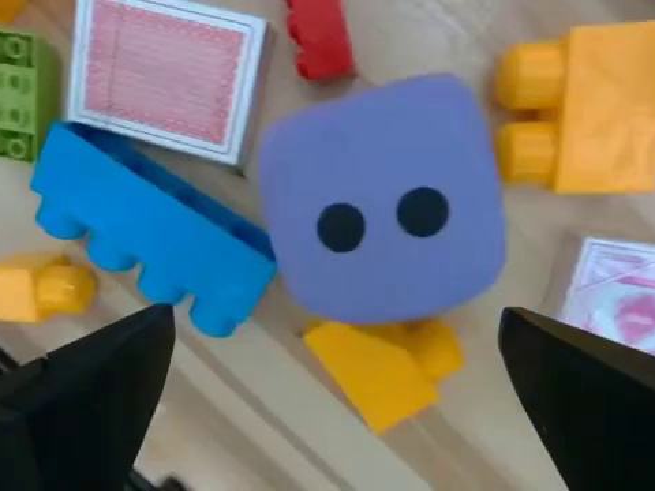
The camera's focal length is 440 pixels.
Relative to the gripper's fingertips, the closer of the yellow plastic block at pixel 592,79 and the purple foam die is the purple foam die.
Pushing the long blue studded block at pixel 156,224 to the purple foam die moves it, in depth from the camera, closer
Best lateral move for the gripper to clear the long blue studded block at pixel 156,224: right.
